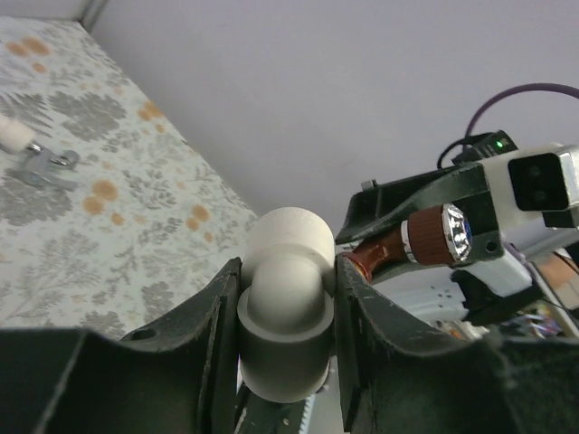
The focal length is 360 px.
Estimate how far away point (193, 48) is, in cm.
75.6
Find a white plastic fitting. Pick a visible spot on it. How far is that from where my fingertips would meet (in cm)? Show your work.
Where the fingertips would meet: pixel (290, 264), depth: about 14.9 cm
White plastic fitting: pixel (286, 305), depth: about 11.4 cm
Ahead = object depth - fingertip depth = 11.4 - 14.9 = -3.5 cm
Right of the fingertips: about -0.1 cm
Down from the fingertips: about 0.8 cm
Distance = sqrt(ahead^2 + right^2 + down^2) = sqrt((-3.5)^2 + (-0.1)^2 + 0.8^2) = 3.6 cm
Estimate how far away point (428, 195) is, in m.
0.253
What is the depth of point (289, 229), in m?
0.135
